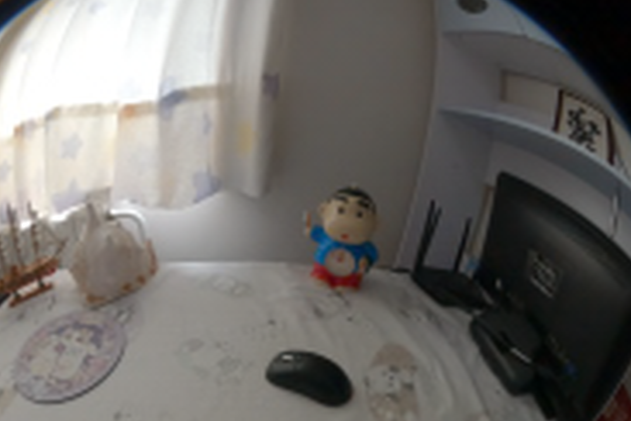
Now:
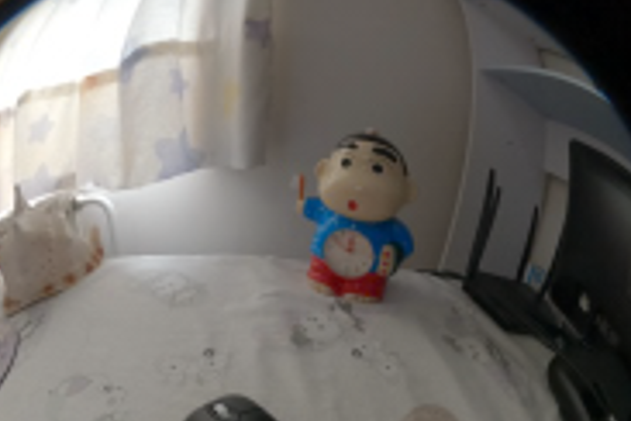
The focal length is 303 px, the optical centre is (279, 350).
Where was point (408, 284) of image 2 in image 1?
[375, 278]
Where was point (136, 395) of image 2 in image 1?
[239, 346]
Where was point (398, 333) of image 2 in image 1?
[371, 308]
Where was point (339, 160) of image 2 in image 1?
[336, 207]
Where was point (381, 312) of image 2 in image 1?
[359, 296]
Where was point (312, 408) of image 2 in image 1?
[333, 346]
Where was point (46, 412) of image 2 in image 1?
[179, 362]
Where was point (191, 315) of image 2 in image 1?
[250, 302]
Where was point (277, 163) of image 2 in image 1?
[277, 190]
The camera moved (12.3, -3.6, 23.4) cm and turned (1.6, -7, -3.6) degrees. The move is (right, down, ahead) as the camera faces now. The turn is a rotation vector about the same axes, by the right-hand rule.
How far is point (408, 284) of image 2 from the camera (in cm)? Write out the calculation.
Same point in image 1: (375, 278)
Lens distortion: too large to triangulate
Estimated depth ~ 44.7 cm
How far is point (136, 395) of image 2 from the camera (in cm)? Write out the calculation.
Same point in image 1: (239, 346)
Lens distortion: too large to triangulate
Estimated depth ~ 24.9 cm
